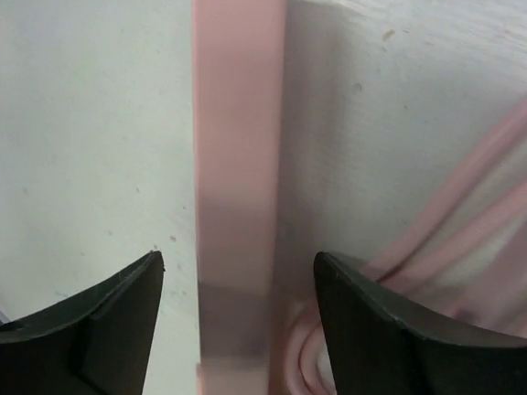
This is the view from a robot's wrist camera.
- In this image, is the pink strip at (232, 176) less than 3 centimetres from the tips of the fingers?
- Nope
